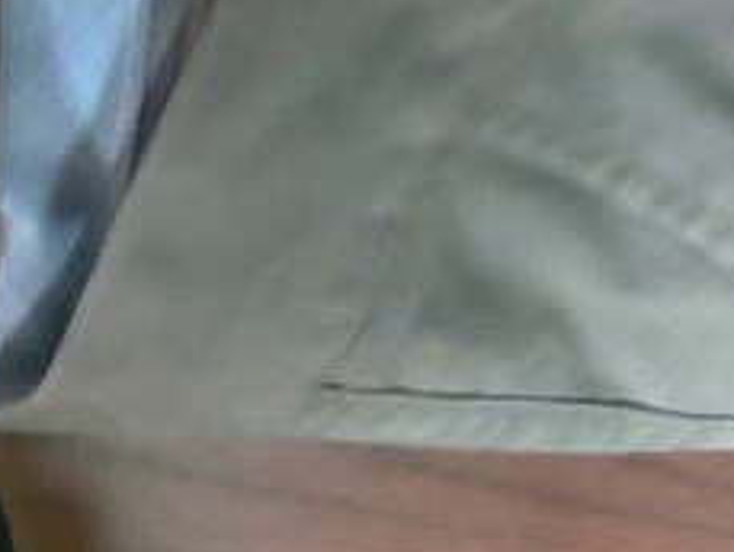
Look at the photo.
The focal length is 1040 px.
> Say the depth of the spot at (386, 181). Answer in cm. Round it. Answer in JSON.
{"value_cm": 14}
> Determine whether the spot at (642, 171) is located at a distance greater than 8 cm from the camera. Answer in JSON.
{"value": true}
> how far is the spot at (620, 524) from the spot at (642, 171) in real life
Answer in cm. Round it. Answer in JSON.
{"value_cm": 10}
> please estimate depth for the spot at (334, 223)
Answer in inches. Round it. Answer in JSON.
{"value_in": 5}
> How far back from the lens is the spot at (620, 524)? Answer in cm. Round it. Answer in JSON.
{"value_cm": 21}
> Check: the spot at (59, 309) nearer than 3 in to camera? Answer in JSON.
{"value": false}
